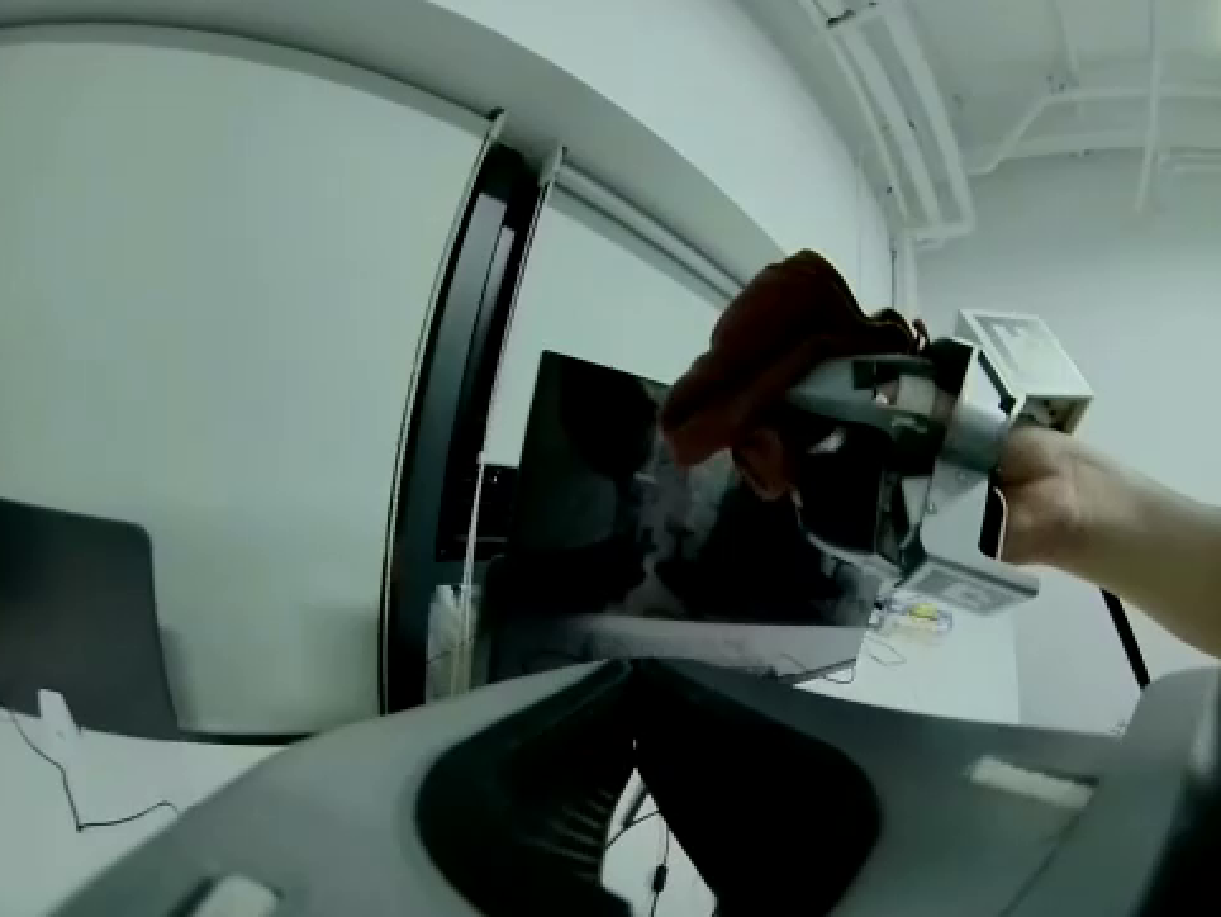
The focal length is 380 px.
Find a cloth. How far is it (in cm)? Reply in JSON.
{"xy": [799, 317], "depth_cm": 18.0}
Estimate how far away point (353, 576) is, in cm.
50.6
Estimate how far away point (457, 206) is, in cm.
54.3
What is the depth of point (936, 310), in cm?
175.9
